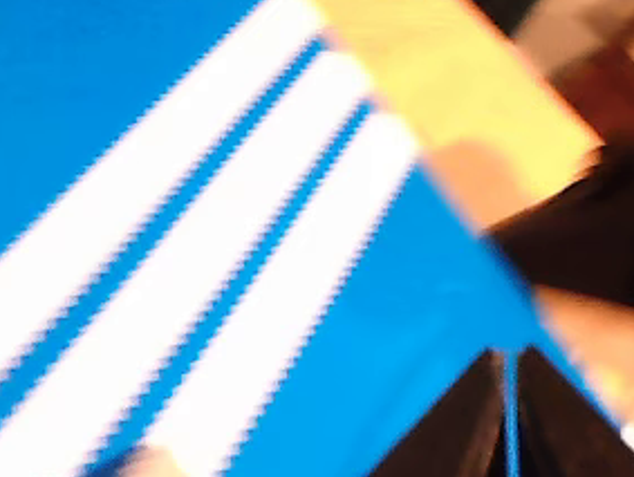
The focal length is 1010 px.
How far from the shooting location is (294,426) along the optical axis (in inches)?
9.34

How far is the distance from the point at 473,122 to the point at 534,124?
6.1 centimetres

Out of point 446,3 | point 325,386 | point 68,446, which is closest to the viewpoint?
point 68,446

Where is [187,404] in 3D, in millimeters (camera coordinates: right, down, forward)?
(-27, 35, 227)

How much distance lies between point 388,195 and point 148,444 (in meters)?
0.12

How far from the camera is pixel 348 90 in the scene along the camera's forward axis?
329mm

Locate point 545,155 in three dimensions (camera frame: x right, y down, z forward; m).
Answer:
(0.141, -0.051, 0.614)

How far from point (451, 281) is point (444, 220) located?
0.02 meters

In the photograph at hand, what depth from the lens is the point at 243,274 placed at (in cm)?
25.8

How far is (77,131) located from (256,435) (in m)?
0.09

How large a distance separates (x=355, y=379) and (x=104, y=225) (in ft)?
0.23

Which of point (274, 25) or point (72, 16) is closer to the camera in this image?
point (72, 16)

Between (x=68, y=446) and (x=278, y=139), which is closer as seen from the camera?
(x=68, y=446)

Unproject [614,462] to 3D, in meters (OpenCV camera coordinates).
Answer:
(0.029, 0.022, 0.097)

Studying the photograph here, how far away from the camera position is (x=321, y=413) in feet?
0.80

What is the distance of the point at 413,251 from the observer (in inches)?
11.72

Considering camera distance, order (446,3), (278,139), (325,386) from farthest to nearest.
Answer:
(446,3)
(278,139)
(325,386)

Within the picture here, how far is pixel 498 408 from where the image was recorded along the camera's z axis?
113 mm

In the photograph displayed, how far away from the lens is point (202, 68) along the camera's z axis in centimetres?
29.8

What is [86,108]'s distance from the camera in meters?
0.27

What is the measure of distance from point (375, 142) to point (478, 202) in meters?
0.23

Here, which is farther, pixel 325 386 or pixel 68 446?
pixel 325 386

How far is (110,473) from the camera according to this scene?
8.22 inches
